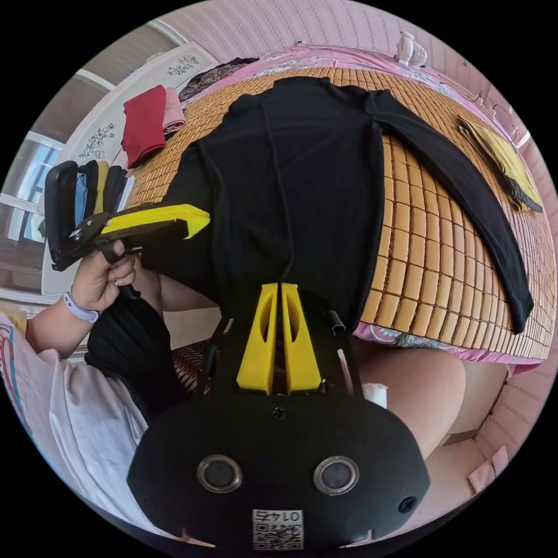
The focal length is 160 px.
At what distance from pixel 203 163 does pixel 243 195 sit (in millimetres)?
151

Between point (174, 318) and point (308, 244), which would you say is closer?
point (308, 244)

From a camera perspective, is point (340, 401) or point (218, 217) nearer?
point (340, 401)

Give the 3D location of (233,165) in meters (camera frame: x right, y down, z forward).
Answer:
(-0.079, -0.198, 0.224)

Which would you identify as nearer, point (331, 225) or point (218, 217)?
point (331, 225)

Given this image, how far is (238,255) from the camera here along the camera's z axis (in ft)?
0.678

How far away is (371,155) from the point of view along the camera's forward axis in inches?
6.41

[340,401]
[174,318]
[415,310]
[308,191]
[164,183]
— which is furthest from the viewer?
[174,318]

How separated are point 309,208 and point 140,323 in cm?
36.8

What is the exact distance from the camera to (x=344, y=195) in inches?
6.81

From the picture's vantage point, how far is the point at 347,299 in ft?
0.550

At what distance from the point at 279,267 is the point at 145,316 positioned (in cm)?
31.0

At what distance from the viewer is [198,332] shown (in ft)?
2.941

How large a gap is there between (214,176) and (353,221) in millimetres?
238

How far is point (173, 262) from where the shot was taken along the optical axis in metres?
0.264

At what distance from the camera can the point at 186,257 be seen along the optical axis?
250 mm

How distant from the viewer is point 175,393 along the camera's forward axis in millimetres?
208

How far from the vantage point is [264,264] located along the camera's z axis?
0.645 ft

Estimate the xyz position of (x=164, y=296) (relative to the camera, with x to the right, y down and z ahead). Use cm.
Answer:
(-33.2, 3.4, 39.8)

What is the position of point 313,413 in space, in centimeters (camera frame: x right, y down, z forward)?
(1.1, 4.2, 4.3)

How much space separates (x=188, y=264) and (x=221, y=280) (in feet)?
0.299

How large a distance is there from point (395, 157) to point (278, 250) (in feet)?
0.740

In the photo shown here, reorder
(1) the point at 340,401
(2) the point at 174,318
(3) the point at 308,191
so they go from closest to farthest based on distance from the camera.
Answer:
(1) the point at 340,401
(3) the point at 308,191
(2) the point at 174,318
